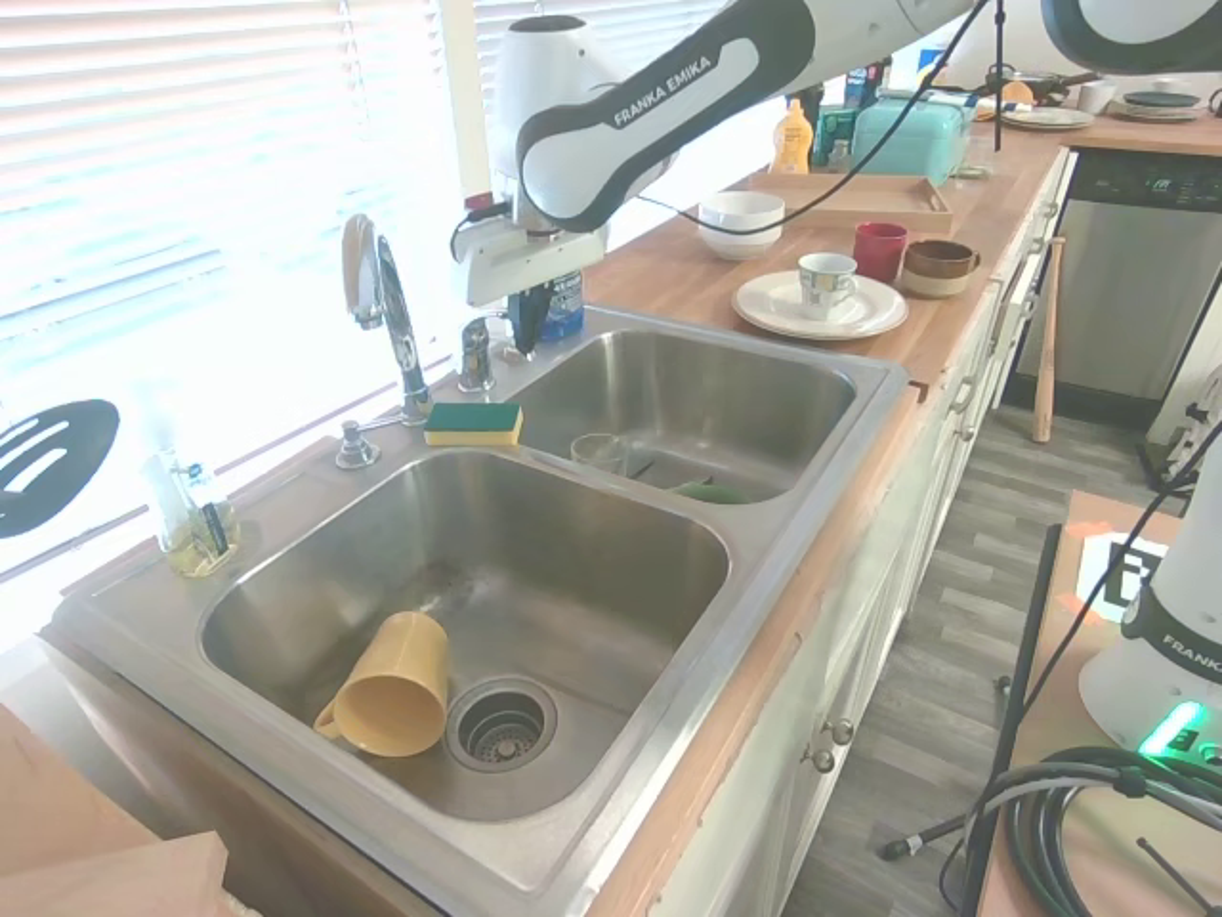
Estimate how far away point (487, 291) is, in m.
0.770
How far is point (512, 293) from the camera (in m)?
0.826
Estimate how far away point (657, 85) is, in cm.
54.3
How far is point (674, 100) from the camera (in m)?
0.545
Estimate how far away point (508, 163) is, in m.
0.713
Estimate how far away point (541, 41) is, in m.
0.639
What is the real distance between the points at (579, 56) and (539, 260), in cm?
20.8
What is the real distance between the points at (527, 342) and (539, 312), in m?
0.039
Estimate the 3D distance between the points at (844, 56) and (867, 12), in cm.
3.0
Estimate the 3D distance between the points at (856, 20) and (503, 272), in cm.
39.5
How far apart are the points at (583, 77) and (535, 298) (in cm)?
24.8
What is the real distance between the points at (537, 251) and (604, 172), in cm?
21.3
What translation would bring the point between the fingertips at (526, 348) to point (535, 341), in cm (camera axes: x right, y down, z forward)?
1.3, -0.7, -1.3
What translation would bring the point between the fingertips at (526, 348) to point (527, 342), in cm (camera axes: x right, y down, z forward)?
0.5, -0.4, -2.1
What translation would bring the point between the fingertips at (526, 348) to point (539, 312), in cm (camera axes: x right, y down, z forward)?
1.9, -3.6, -3.8
